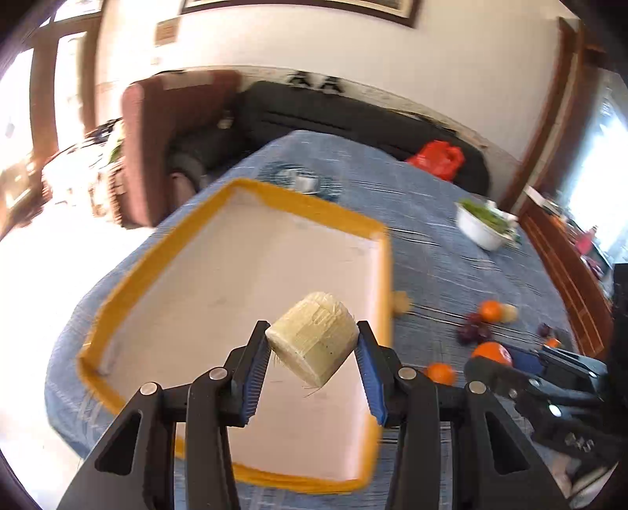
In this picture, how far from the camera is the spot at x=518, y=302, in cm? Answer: 34 centimeters
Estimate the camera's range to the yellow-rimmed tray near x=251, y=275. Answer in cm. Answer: 26 centimeters
